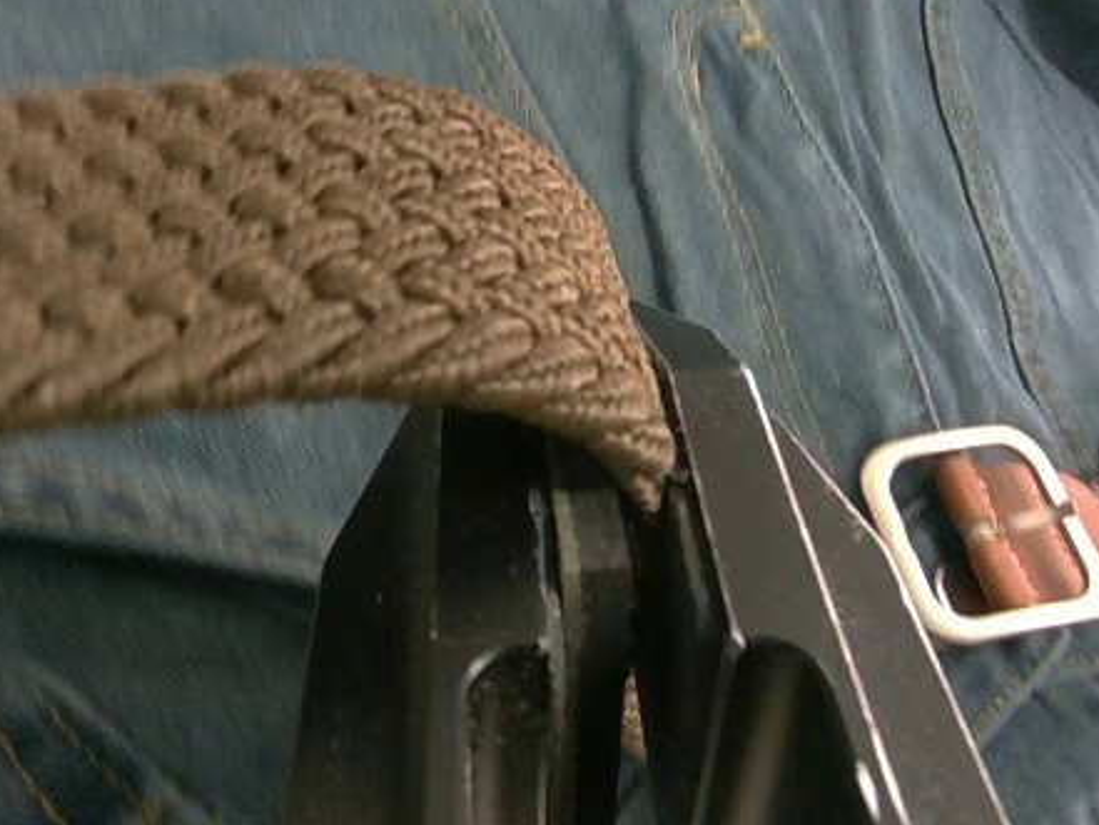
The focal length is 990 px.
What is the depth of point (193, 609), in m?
0.147
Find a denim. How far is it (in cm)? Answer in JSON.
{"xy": [880, 38], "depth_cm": 29.9}
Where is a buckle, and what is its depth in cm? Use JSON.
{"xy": [1097, 599], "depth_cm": 20.6}
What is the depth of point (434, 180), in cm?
6.2
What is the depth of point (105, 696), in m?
0.138
